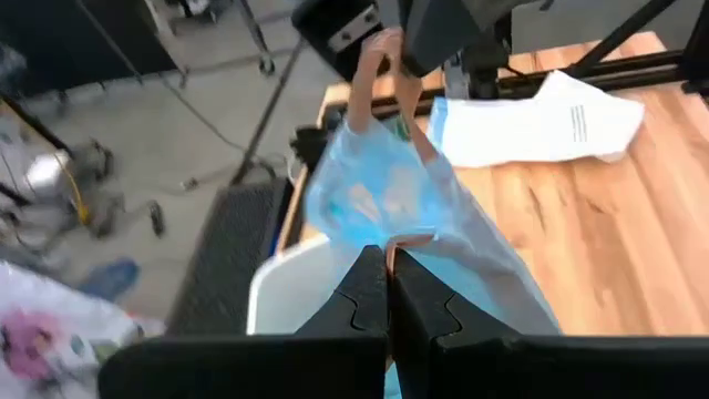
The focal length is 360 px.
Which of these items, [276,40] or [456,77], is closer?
[456,77]

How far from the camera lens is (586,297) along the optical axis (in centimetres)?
49.3

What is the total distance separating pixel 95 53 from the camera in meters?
2.992

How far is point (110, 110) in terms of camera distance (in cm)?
312.6

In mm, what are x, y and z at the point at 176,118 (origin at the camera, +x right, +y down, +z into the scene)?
(-1371, -649, 2707)

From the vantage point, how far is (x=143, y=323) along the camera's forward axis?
114.8 centimetres

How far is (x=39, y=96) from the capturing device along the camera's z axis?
321.9 cm

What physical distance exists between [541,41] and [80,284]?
116.26 inches

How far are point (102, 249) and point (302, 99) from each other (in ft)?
4.906

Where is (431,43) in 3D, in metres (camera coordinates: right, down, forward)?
(0.026, -0.057, 0.128)

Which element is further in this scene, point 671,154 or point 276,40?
point 276,40

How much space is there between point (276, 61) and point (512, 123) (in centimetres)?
252.9

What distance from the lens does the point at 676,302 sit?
0.460 meters

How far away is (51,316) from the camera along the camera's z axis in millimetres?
945

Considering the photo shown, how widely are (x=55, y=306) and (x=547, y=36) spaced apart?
2.662 m

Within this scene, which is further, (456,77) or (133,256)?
(133,256)

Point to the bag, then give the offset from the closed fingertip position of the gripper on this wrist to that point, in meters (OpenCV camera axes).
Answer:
[371,198], offset (-0.005, -0.021, 0.026)

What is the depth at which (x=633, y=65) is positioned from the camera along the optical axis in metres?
0.724
